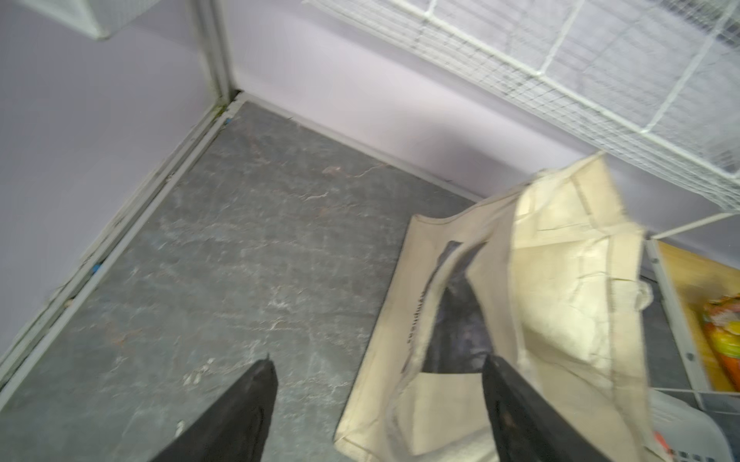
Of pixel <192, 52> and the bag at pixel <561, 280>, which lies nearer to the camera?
Looking at pixel <192, 52> and the bag at pixel <561, 280>, the camera sits closer to the bag at pixel <561, 280>.
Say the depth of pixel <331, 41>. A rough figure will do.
Along the camera's viewing axis, pixel <331, 41> is 16 inches out.
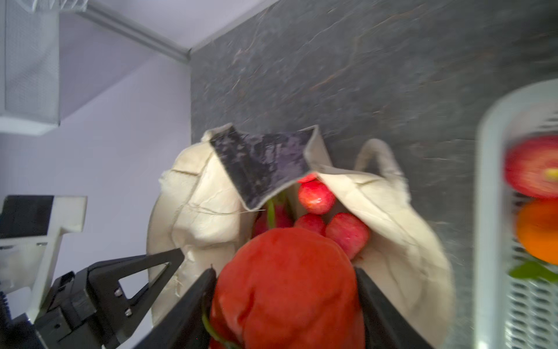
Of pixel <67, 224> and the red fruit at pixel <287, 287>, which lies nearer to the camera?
Looking at pixel <67, 224> and the red fruit at pixel <287, 287>, the camera sits closer to the red fruit at pixel <287, 287>.
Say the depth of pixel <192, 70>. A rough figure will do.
Along the camera's viewing axis, pixel <192, 70> is 23 inches out.
